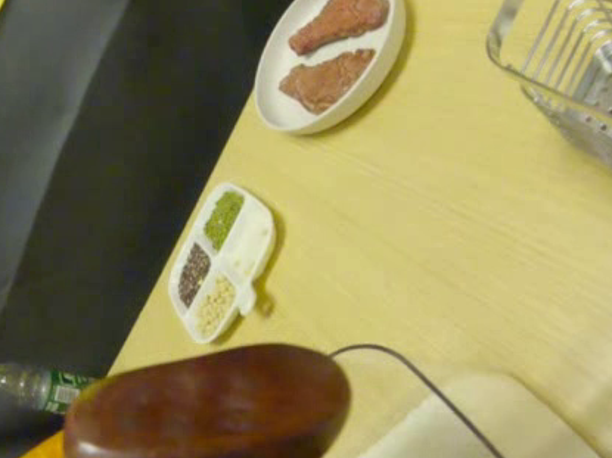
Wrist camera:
> Which has the larger distance to the camera, the spot at (244, 211) or the pale wood table at (530, 243)?
spot at (244, 211)
> Which has the larger distance to the camera, the spot at (530, 311) or the plastic bottle at (28, 383)?
plastic bottle at (28, 383)
> Which has the larger distance to the camera, the spot at (525, 365) or the spot at (236, 133)?
spot at (236, 133)
